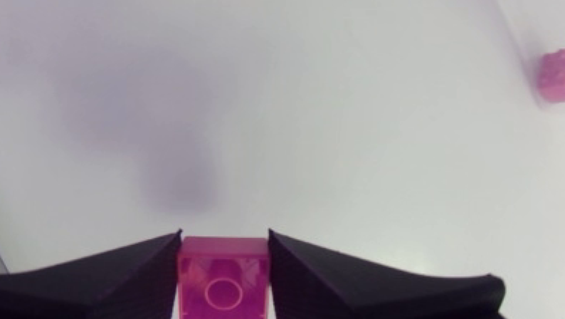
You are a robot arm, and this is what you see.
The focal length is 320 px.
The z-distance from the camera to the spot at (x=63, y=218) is 16 centimeters.
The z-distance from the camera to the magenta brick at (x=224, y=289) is 10 centimeters.
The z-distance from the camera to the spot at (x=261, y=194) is 17 centimeters.
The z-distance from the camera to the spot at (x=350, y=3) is 17 centimeters.
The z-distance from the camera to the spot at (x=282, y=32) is 17 centimeters.
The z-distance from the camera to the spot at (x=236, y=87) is 17 centimeters.
